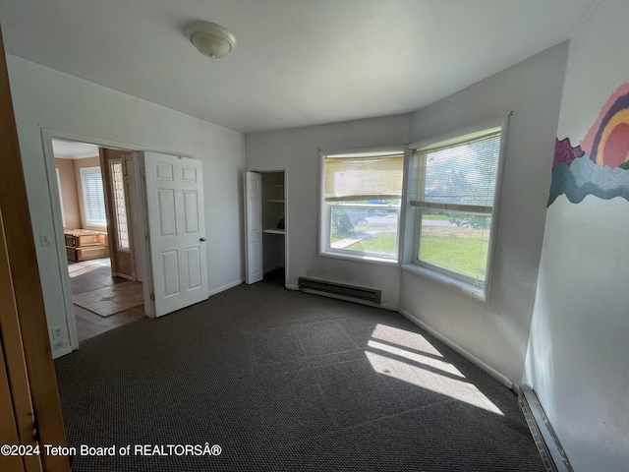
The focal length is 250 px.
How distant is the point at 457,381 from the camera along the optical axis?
203 cm

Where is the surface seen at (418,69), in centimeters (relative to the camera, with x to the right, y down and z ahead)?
(83, -133, 197)

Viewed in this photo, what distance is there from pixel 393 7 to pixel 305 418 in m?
2.57

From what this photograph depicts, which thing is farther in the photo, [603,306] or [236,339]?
[236,339]

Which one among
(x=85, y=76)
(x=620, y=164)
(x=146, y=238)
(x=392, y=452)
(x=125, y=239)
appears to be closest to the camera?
(x=620, y=164)

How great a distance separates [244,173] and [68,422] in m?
3.27

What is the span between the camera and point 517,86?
1844 millimetres

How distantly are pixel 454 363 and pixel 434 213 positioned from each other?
4.88ft

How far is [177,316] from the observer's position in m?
3.07

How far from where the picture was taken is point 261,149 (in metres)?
3.95

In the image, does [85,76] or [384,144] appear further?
[384,144]

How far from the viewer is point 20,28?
5.12 feet

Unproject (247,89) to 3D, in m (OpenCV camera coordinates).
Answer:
(-0.65, -1.41, 2.38)

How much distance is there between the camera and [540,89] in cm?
171

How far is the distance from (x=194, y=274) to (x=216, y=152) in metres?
1.78

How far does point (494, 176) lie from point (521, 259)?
0.70 m

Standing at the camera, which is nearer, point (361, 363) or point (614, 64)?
point (614, 64)

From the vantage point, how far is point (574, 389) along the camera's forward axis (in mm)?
1315

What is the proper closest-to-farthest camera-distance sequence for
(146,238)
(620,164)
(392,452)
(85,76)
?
(620,164) → (392,452) → (85,76) → (146,238)

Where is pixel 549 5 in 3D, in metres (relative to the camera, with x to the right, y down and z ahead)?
(1.27, -1.24, 1.33)

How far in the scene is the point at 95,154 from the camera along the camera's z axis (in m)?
5.88

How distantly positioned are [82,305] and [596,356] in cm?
503

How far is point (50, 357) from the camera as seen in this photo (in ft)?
1.87
